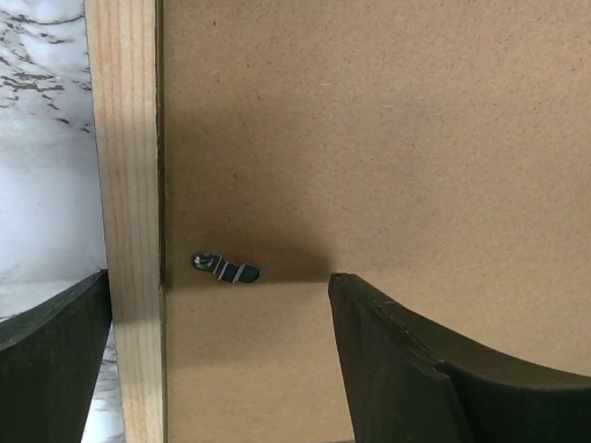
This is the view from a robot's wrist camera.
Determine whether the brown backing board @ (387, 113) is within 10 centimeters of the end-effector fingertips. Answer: yes
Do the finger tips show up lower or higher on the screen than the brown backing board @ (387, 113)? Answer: The finger tips are lower in the picture.
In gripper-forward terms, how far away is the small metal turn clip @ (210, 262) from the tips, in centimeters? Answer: The forward distance from the fingertips along the tool axis to the small metal turn clip @ (210, 262) is 0.8 centimeters.
